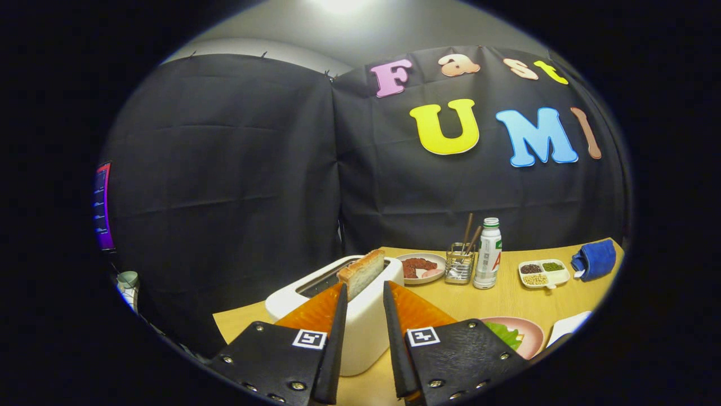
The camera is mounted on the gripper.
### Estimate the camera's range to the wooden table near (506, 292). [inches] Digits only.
12.0

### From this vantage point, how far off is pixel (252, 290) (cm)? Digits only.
63.4

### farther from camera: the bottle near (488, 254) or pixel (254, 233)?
pixel (254, 233)

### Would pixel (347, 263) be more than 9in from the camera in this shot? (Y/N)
Y

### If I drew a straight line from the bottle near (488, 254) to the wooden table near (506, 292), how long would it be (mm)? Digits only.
133

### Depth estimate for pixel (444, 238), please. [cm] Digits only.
76.7

